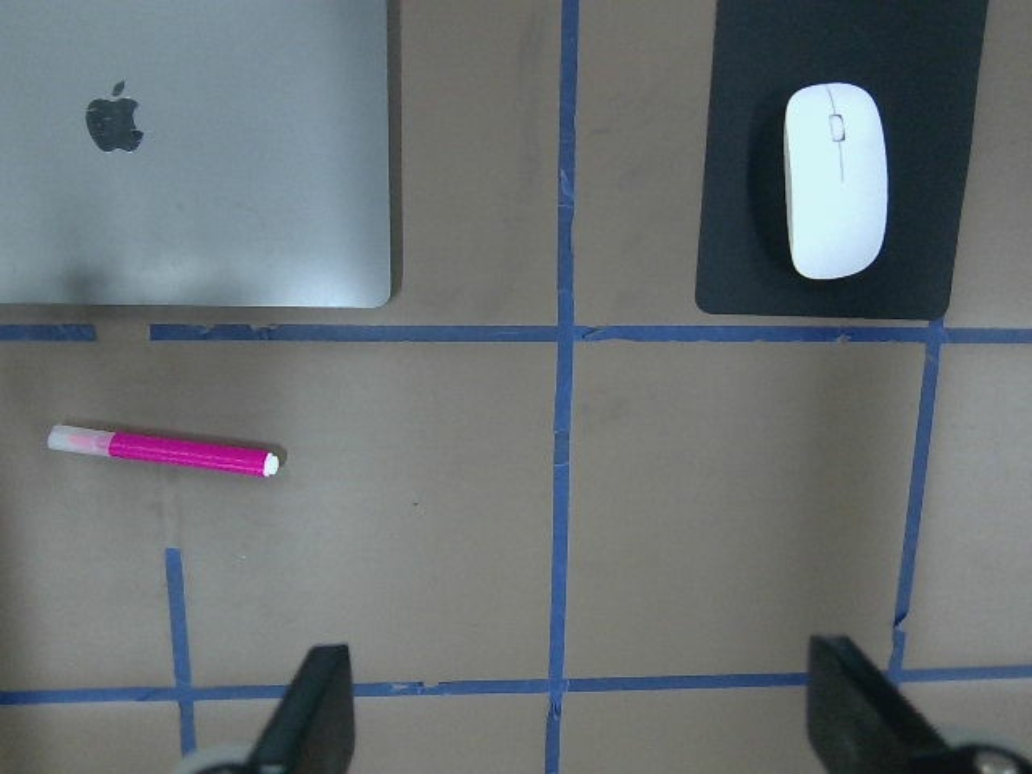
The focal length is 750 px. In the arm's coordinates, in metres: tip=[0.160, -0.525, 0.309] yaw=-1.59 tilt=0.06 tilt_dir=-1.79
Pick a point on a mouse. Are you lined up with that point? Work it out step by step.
Mouse: at (836, 170)
Spot straight below the gripper: (510, 417)
Gap right in the picture: about 0.190 m
Gap up in the picture: about 0.145 m
Picture right, in the arm's axes = (cos(yaw), sin(yaw)) = (cos(-1.59), sin(-1.59)) = (-0.019, -1.000)
Picture up, in the arm's axes = (-sin(yaw), cos(yaw)) = (1.000, -0.019)
Move = gap right * picture right + gap up * picture up = 0.190 * (-0.019, -1.000) + 0.145 * (1.000, -0.019) = (0.141, -0.193) m
Target = tip + move = (0.160, -0.525) + (0.141, -0.193) = (0.301, -0.718) m
Distance to move = sqrt(0.141^2 + (-0.193)^2) = 0.239 m
Lined up (within 0.02 m)? 0.239 >= 0.02, so no
